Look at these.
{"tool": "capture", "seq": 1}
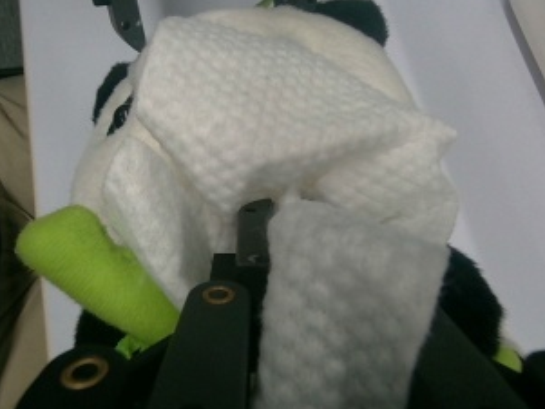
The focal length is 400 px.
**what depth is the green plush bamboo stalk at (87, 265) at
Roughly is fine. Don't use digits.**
Ten centimetres

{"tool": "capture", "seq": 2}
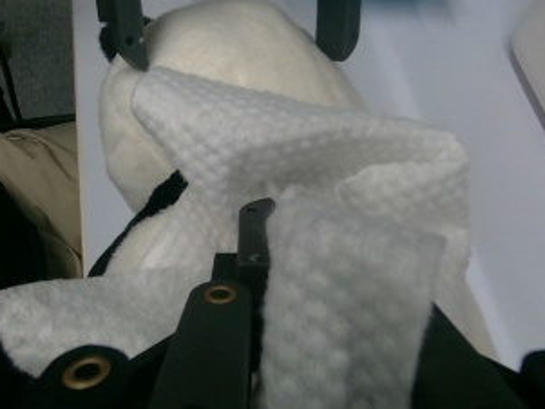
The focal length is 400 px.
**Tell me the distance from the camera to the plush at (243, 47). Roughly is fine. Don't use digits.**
Fifteen centimetres

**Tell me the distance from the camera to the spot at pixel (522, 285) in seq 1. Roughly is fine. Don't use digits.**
Twenty-three centimetres

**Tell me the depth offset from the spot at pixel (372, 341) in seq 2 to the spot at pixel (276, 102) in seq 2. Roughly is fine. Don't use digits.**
Four centimetres

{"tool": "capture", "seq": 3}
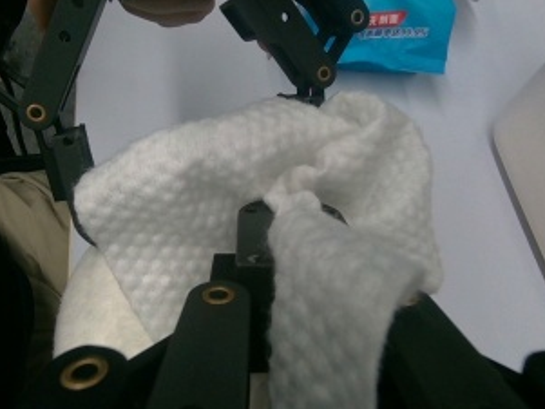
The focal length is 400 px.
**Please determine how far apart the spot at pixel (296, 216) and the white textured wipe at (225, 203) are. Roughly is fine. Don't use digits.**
Two centimetres

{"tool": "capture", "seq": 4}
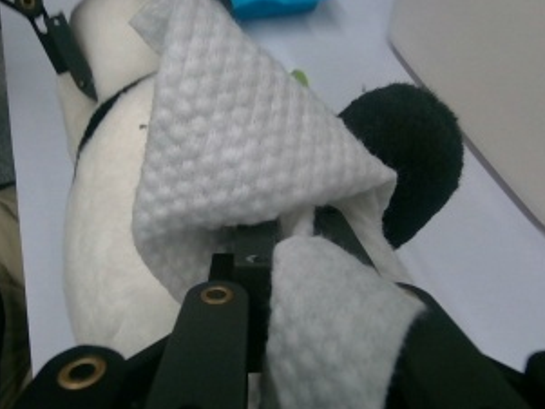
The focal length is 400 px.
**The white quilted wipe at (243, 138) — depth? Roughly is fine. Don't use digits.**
Nine centimetres

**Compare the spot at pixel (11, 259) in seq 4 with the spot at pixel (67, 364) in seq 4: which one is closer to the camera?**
The spot at pixel (67, 364) in seq 4

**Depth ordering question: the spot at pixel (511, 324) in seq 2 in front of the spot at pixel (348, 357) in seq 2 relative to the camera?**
No

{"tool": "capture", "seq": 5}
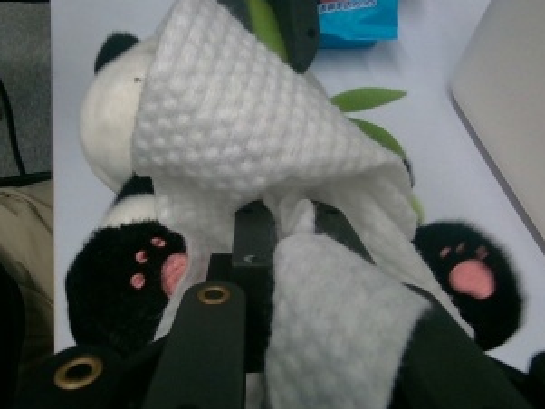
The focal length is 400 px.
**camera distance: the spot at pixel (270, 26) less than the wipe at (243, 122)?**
No

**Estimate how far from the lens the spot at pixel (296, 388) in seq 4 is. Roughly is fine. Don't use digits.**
Seven centimetres

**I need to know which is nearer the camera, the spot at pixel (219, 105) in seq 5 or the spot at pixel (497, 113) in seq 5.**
The spot at pixel (219, 105) in seq 5

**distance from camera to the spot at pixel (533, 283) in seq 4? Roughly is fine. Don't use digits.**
Twenty-five centimetres

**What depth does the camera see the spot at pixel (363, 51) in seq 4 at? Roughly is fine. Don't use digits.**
Thirty-five centimetres

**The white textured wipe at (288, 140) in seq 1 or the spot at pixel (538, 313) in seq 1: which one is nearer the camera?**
The white textured wipe at (288, 140) in seq 1

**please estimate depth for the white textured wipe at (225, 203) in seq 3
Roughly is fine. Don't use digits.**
Nine centimetres

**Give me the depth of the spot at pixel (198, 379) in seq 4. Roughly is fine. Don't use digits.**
Five centimetres

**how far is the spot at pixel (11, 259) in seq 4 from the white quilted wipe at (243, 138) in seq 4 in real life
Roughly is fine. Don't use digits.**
Thirty-seven centimetres

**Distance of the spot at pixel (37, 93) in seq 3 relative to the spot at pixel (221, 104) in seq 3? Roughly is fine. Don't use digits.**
Twenty-two centimetres

